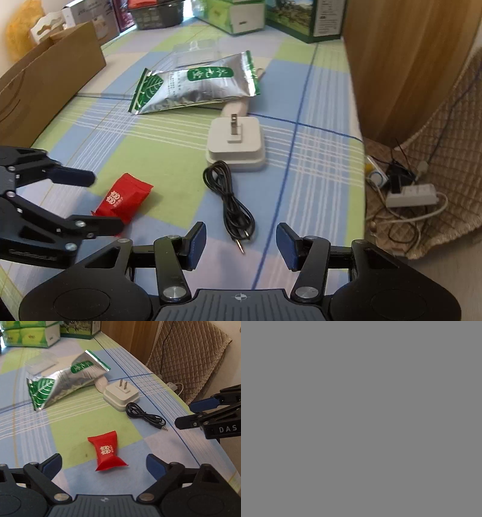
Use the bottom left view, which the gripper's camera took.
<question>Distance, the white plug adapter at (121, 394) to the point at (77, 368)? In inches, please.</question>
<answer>I get 4.4 inches.</answer>
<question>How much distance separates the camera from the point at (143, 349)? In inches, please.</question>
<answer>The depth is 36.7 inches.</answer>
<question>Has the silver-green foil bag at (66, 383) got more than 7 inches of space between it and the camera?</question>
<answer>Yes</answer>
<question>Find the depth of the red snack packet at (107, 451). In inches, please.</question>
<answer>The camera is 8.1 inches from the red snack packet at (107, 451).</answer>
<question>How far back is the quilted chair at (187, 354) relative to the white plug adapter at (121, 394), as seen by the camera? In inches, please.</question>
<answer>My estimate is 15.2 inches.</answer>
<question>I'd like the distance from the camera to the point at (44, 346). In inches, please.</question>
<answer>About 16.7 inches.</answer>
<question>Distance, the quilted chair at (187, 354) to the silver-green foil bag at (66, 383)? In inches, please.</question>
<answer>Estimated: 26.6 inches.</answer>
